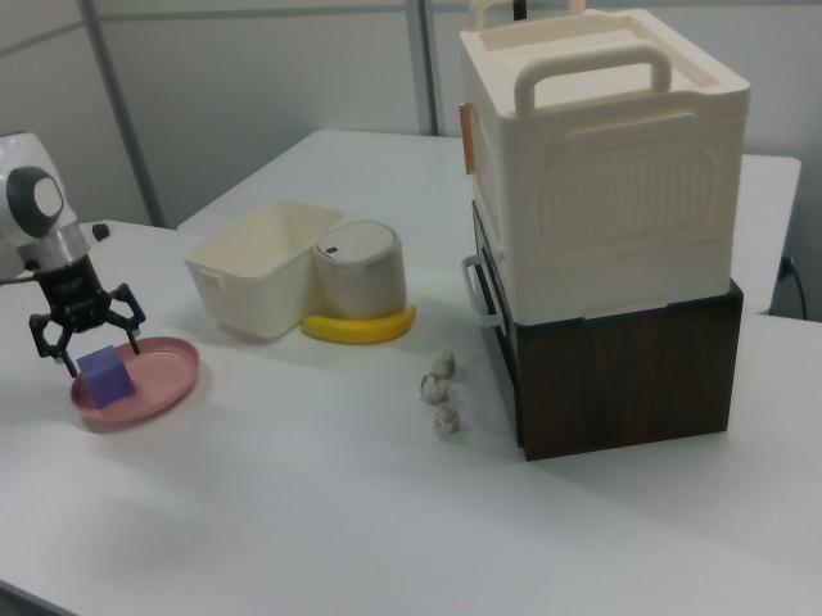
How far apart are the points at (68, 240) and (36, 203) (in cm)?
11.3
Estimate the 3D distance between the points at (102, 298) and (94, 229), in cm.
10.0
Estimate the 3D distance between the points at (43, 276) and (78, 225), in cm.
8.6
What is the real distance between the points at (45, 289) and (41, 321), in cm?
5.6
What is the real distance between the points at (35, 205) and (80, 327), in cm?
23.1
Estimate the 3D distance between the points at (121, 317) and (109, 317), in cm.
3.1
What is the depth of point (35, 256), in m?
1.05
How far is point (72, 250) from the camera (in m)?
1.07
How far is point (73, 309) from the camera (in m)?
1.12
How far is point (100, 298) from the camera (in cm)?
112.5
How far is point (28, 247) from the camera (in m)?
1.05
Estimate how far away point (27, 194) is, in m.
0.95
